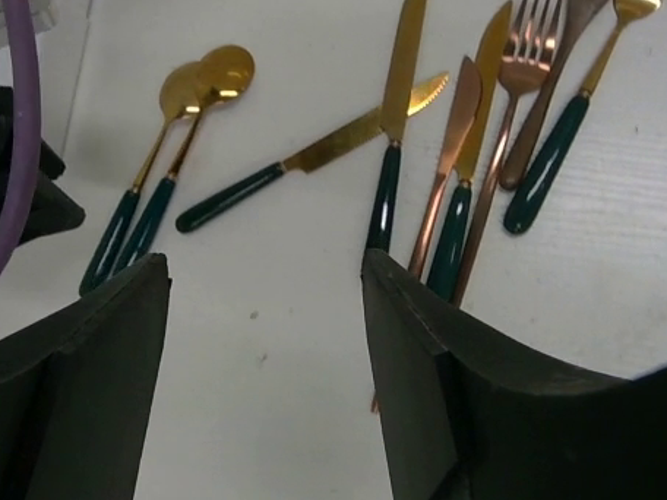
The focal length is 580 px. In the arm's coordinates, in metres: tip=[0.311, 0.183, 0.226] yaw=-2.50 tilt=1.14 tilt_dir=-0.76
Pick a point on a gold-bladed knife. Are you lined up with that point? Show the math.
Gold-bladed knife: at (364, 126)
Where the gripper would land, going straight down: (395, 299)
Offset right in the image: about -0.012 m
Offset up in the image: about 0.105 m
Image right, in the arm's axes = (cos(yaw), sin(yaw)) = (cos(-2.50), sin(-2.50)) = (-0.801, -0.598)
Image up, in the arm's axes = (-sin(yaw), cos(yaw)) = (0.598, -0.801)
Move = offset right * image right + offset up * image up = -0.012 * (-0.801, -0.598) + 0.105 * (0.598, -0.801) = (0.072, -0.077) m
Target = tip + move = (0.311, 0.183) + (0.072, -0.077) = (0.383, 0.106) m
Distance to move = sqrt(0.072^2 + (-0.077)^2) = 0.105 m
Lined up (within 0.02 m)? 0.105 >= 0.02, so no
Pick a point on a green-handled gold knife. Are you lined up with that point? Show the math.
Green-handled gold knife: at (443, 275)
Where the gripper would land, going straight down: (395, 299)
Offset right in the image: about 0.029 m
Offset up in the image: about 0.012 m
Image right, in the arm's axes = (cos(yaw), sin(yaw)) = (cos(-2.50), sin(-2.50)) = (-0.801, -0.598)
Image up, in the arm's axes = (-sin(yaw), cos(yaw)) = (0.598, -0.801)
Move = offset right * image right + offset up * image up = 0.029 * (-0.801, -0.598) + 0.012 * (0.598, -0.801) = (-0.016, -0.027) m
Target = tip + move = (0.311, 0.183) + (-0.016, -0.027) = (0.295, 0.156) m
Distance to move = sqrt((-0.016)^2 + (-0.027)^2) = 0.031 m
Lined up (within 0.02 m)? 0.031 >= 0.02, so no
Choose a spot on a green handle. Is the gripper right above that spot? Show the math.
Green handle: at (524, 206)
Where the gripper would land, going straight down: (395, 299)
Offset right in the image: about 0.074 m
Offset up in the image: about 0.047 m
Image right, in the arm's axes = (cos(yaw), sin(yaw)) = (cos(-2.50), sin(-2.50)) = (-0.801, -0.598)
Image up, in the arm's axes = (-sin(yaw), cos(yaw)) = (0.598, -0.801)
Move = offset right * image right + offset up * image up = 0.074 * (-0.801, -0.598) + 0.047 * (0.598, -0.801) = (-0.031, -0.082) m
Target = tip + move = (0.311, 0.183) + (-0.031, -0.082) = (0.280, 0.101) m
Distance to move = sqrt((-0.031)^2 + (-0.082)^2) = 0.088 m
Lined up (within 0.02 m)? 0.088 >= 0.02, so no
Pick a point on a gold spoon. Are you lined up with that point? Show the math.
Gold spoon: at (225, 70)
Where the gripper would land, going straight down: (395, 299)
Offset right in the image: about -0.105 m
Offset up in the image: about 0.156 m
Image right, in the arm's axes = (cos(yaw), sin(yaw)) = (cos(-2.50), sin(-2.50)) = (-0.801, -0.598)
Image up, in the arm's axes = (-sin(yaw), cos(yaw)) = (0.598, -0.801)
Move = offset right * image right + offset up * image up = -0.105 * (-0.801, -0.598) + 0.156 * (0.598, -0.801) = (0.177, -0.062) m
Target = tip + move = (0.311, 0.183) + (0.177, -0.062) = (0.488, 0.121) m
Distance to move = sqrt(0.177^2 + (-0.062)^2) = 0.188 m
Lined up (within 0.02 m)? 0.188 >= 0.02, so no
